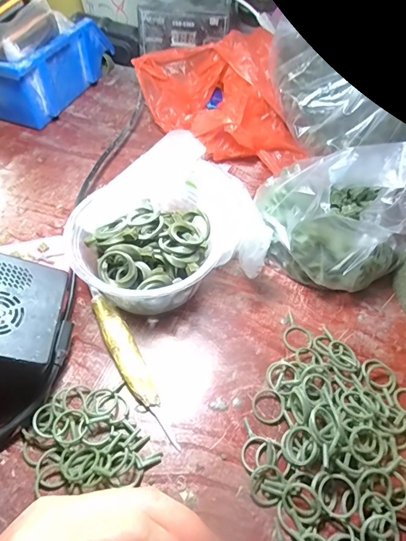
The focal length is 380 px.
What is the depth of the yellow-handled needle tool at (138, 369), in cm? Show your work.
Opposite edges: (102, 294), (173, 447)
Real size across the line of sight ≈ 12.2 cm
Size in pixels = √((173 − 102)² + (447 − 294)²) = 169 px
Depth = focal length × real size ÷ size in pixels = 380 × 12.2 ÷ 169 = 27.4 cm
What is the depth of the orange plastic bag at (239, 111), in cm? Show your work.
Opposite edges: (233, 30), (275, 174)
Real size across the line of sight ≈ 17.0 cm
Size in pixels = √((275 − 233)² + (174 − 30)²) = 150 px
Depth = focal length × real size ÷ size in pixels = 380 × 17.0 ÷ 150 = 43.1 cm
